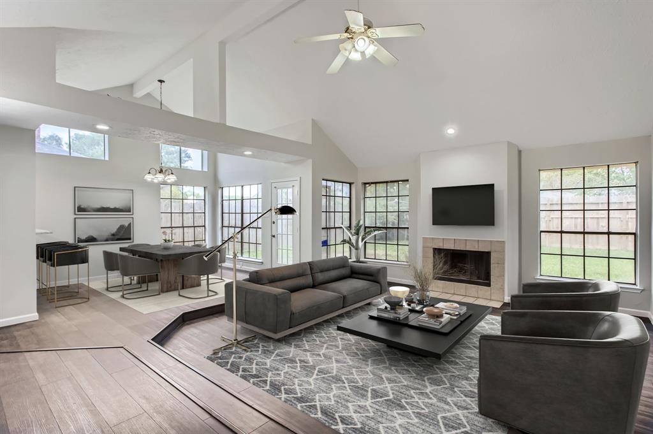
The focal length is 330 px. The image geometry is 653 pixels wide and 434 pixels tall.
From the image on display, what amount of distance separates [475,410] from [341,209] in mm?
5182

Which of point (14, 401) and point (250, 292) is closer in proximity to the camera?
point (14, 401)

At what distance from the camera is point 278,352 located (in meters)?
3.40

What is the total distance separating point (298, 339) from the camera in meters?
3.74

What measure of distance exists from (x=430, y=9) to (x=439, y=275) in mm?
4221

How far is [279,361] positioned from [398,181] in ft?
15.6

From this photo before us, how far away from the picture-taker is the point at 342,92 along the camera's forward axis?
5.54m

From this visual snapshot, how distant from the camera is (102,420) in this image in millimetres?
2158

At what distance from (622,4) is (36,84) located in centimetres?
575

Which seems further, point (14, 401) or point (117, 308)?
point (117, 308)

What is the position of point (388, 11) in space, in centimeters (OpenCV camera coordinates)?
(76, -251, 399)

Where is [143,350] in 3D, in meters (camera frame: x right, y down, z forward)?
(-1.81, 1.32, 3.22)

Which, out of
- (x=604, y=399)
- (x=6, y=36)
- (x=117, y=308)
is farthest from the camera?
(x=117, y=308)

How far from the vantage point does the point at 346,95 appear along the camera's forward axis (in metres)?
5.58

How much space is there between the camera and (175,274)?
5.86 m

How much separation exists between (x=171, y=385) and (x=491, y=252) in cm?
499

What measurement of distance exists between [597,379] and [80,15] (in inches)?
200

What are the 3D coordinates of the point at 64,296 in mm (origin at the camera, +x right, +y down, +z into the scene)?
(-4286, 1292, 5324)

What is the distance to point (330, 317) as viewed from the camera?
4262 millimetres

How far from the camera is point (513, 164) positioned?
5383mm

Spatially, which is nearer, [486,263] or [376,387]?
[376,387]

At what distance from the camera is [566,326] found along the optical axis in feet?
8.05

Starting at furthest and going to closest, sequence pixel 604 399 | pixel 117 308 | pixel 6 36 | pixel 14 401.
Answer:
pixel 117 308 → pixel 6 36 → pixel 14 401 → pixel 604 399
